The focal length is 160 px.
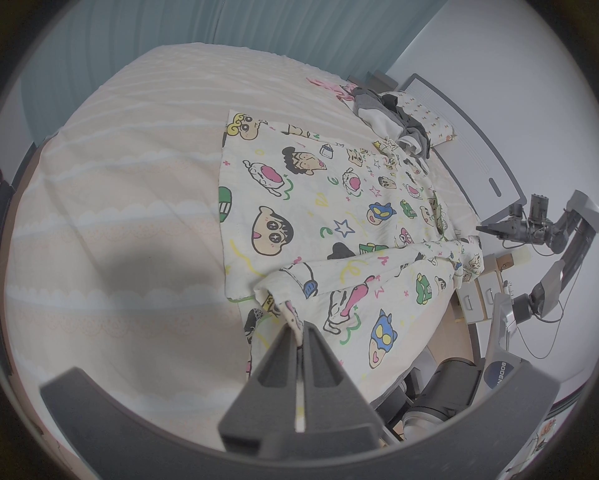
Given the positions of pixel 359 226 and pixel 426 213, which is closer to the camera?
pixel 359 226

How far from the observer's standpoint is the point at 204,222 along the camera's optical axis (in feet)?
0.42

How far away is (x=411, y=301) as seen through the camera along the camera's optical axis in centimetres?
16.3

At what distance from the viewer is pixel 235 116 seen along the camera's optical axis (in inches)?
6.82

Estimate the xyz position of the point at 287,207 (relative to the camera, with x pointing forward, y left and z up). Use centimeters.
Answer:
(16.7, 1.2, 3.3)

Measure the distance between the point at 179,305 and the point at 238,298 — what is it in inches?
1.76

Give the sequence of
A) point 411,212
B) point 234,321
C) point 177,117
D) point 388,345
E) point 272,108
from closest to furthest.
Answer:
point 234,321
point 388,345
point 177,117
point 272,108
point 411,212

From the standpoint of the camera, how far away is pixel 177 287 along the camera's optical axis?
10.0 cm

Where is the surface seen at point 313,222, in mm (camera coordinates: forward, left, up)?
(170, -15, 19)

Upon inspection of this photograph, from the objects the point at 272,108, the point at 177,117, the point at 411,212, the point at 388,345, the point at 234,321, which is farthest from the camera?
the point at 411,212

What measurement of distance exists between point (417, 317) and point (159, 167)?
0.35 m

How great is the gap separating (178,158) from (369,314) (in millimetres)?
249

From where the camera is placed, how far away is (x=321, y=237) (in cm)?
16.0

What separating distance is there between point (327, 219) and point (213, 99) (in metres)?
0.29

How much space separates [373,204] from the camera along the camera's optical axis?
24.0cm

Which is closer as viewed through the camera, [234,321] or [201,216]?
[234,321]

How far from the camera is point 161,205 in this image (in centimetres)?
11.7

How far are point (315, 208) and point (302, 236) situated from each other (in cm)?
4.6

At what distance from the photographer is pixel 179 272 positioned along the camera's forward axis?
0.10m

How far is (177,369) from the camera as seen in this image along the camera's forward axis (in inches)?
2.97

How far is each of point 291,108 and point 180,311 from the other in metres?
0.39

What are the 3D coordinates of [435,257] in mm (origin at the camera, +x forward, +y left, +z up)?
(220, -228, -29)

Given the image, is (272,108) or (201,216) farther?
(272,108)
